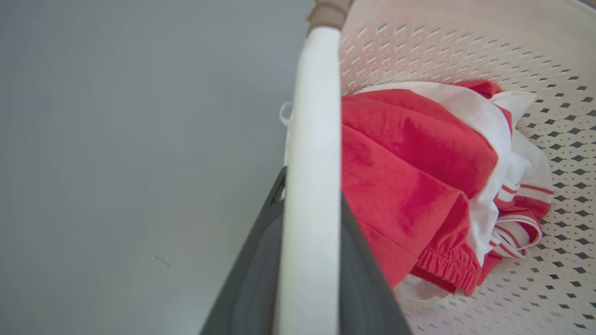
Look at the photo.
the surface at [516, 112] observed depth: 0.210 m.
closer: the surface at [527, 303] or the surface at [431, 145]: The surface at [431, 145].
depth of the surface at [258, 113]: 0.248 m.
